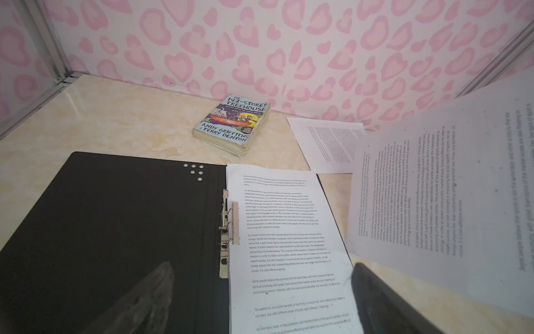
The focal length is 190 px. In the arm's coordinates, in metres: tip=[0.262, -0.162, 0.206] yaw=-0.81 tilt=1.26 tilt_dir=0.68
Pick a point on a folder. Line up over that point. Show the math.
Folder: pixel (115, 216)
Where the gripper would land: (218, 327)
Gap right in the picture ~ -0.169 m
Gap up in the picture ~ 0.117 m
Picture right, in the arm's axes = (cos(yaw), sin(yaw)) = (cos(-0.81), sin(-0.81)) = (0.689, -0.724)
Picture up, in the arm's axes = (-sin(yaw), cos(yaw)) = (0.724, 0.689)
Move = gap right * picture right + gap up * picture up = -0.169 * (0.689, -0.724) + 0.117 * (0.724, 0.689) = (-0.032, 0.203) m
Target = tip + move = (0.262, -0.162) + (-0.032, 0.203) = (0.230, 0.041) m
Length of the move = sqrt((-0.032)**2 + 0.203**2) = 0.206 m
Lined up before moving (within 0.02 m)? 0.206 >= 0.02, so no
